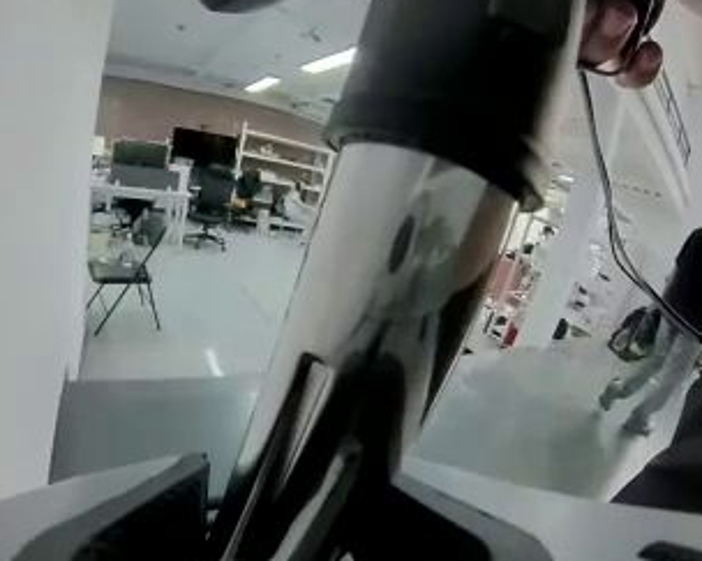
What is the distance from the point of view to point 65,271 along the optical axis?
44.32 inches

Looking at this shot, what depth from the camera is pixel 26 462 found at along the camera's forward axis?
50.1 cm

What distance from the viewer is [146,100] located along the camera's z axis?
479.6cm

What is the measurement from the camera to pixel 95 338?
1.904m

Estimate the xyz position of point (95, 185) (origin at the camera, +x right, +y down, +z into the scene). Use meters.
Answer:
(-2.780, -1.089, 3.129)

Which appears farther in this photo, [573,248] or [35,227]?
[573,248]

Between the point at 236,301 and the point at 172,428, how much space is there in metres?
1.966

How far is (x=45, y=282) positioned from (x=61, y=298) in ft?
1.186

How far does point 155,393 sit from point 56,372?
19.68 inches

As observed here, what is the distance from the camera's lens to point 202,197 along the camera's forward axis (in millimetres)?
4604

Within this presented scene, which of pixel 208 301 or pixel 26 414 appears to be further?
pixel 208 301

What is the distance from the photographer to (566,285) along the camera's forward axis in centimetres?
340.6

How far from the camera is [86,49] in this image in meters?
0.966

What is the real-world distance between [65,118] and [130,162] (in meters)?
2.947

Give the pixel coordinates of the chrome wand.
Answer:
[333,384]

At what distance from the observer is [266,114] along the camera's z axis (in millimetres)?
5519

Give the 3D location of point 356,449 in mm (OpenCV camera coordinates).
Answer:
(2, 39, 76)
